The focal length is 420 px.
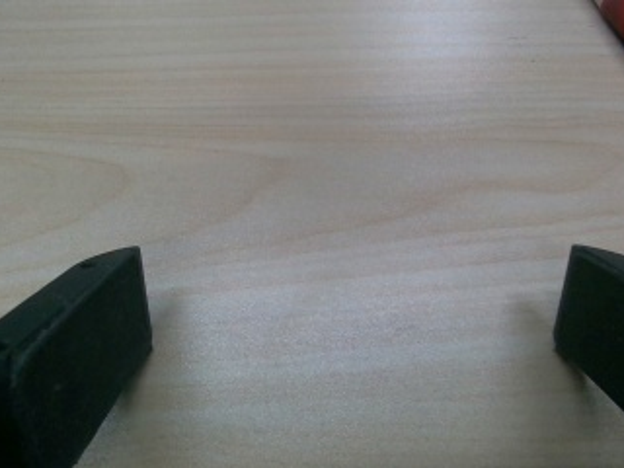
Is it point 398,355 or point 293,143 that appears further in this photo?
point 293,143

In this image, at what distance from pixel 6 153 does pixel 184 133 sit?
0.167 feet

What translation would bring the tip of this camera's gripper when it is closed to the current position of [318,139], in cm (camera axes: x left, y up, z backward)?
(0.7, 3.5, -1.0)

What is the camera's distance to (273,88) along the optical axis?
0.133 metres

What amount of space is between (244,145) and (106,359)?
71 millimetres

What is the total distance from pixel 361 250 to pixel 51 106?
0.105 m

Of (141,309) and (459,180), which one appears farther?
(459,180)

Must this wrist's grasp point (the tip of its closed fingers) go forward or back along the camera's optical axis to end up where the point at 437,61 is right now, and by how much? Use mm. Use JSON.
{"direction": "forward", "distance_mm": 25}

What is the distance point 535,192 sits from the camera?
115 millimetres

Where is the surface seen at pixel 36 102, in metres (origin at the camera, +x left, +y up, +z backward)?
(0.085, 0.041, -0.130)

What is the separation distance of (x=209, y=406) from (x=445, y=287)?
60 mm

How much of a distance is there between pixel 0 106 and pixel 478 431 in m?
0.159

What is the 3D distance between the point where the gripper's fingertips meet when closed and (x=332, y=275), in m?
0.011

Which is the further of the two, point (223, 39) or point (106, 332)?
point (223, 39)

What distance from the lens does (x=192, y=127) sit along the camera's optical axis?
4.93 inches

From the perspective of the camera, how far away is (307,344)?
0.096m

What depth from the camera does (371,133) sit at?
0.409 feet

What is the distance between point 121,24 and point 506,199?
13.9 cm

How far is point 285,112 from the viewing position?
12.8 centimetres

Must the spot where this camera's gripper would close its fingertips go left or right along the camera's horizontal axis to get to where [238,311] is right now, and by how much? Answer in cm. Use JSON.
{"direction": "left", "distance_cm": 2.6}

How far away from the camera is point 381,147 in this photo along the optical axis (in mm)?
122

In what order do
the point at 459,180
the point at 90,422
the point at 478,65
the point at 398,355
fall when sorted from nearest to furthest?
the point at 90,422
the point at 398,355
the point at 459,180
the point at 478,65

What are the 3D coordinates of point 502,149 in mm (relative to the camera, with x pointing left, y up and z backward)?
(-55, 25, -122)

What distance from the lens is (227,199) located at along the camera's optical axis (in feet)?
0.373

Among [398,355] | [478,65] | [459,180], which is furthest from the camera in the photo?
[478,65]

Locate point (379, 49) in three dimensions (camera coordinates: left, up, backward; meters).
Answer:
(-0.022, 0.062, -0.141)

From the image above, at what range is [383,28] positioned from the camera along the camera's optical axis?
0.146 meters
